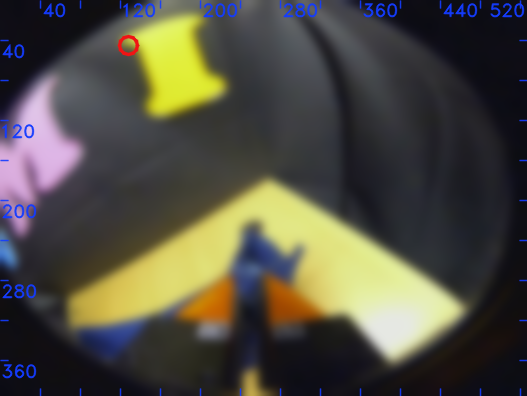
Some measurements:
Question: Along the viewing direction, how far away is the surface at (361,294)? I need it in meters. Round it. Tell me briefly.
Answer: 0.21 m or so.

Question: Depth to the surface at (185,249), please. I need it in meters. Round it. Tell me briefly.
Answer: 0.39 m, roughly.

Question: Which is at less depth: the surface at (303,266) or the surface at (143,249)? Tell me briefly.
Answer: It looks like the surface at (303,266) is nearer.

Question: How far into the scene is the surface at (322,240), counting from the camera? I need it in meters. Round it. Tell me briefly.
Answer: I'd say 0.32 m.

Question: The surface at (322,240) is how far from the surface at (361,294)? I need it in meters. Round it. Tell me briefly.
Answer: About 0.14 m.

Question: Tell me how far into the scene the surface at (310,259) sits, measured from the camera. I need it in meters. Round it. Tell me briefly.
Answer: Estimated at 0.30 m.

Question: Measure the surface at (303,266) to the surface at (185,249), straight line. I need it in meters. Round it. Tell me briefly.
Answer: About 0.29 m apart.

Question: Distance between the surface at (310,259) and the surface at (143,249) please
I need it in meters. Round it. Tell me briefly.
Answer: I'd say 0.43 m.

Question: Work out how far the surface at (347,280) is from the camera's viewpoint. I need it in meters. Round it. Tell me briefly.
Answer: Its depth is about 0.24 m.

